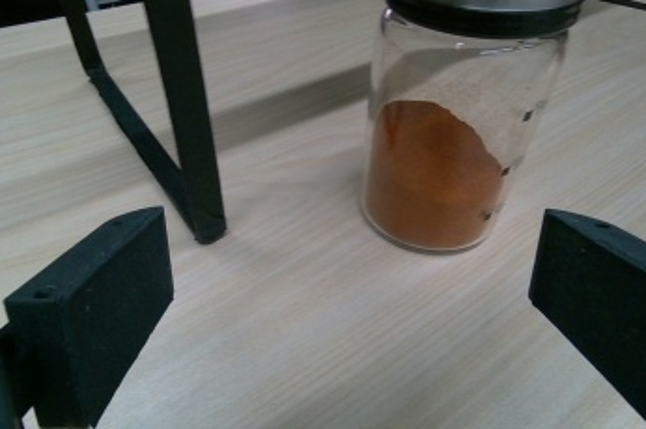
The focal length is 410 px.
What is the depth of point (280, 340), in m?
0.163
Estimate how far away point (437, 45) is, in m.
0.145
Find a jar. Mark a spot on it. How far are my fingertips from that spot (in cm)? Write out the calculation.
Where the fingertips would meet: pixel (348, 232), depth ≈ 11.4 cm
Jar: pixel (471, 41), depth ≈ 14.0 cm
Ahead = object depth - fingertip depth = 14.0 - 11.4 = 2.6 cm
Right of the fingertips ≈ 4.5 cm
Down from the fingertips ≈ -6.5 cm
Distance = √(ahead² + right² + down²) = √(2.6² + 4.5² + (-6.5)²) = 8.3 cm
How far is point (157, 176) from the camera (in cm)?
22.9
